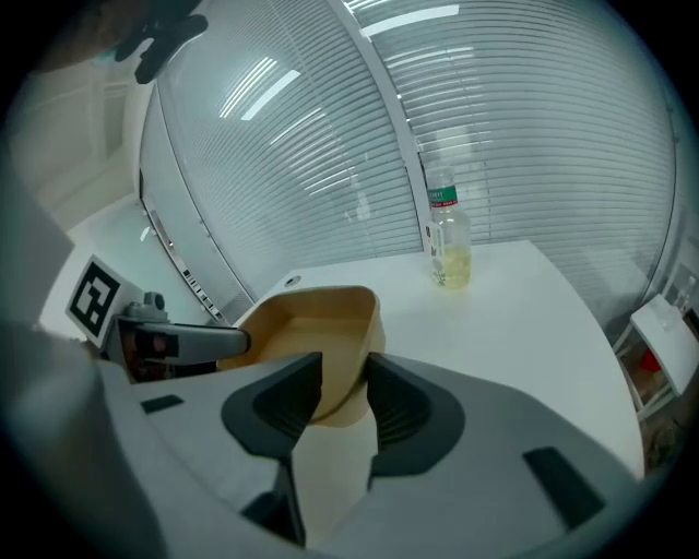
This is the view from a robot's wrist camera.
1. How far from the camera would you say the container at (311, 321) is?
About 19.2 cm
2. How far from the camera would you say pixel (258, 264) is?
About 79.6 cm
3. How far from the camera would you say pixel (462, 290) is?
About 27.0 cm
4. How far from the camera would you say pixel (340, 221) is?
About 50.7 cm
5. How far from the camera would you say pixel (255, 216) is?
About 62.0 cm
